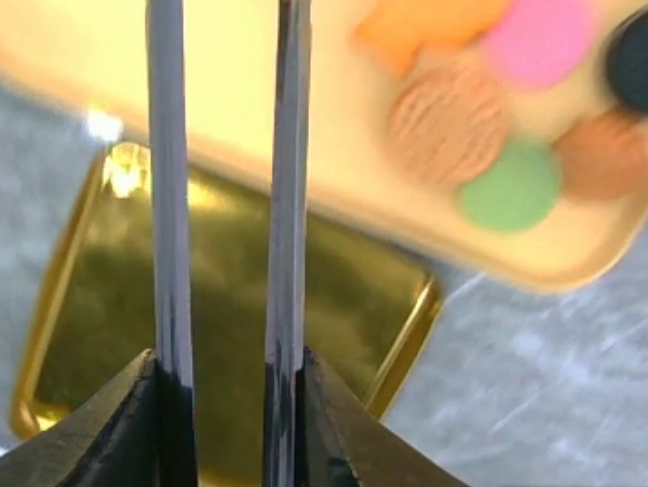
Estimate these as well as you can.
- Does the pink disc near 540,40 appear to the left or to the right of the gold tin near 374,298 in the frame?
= right
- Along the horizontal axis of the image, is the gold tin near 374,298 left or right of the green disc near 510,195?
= left
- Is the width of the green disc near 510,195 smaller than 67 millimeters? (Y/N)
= Y
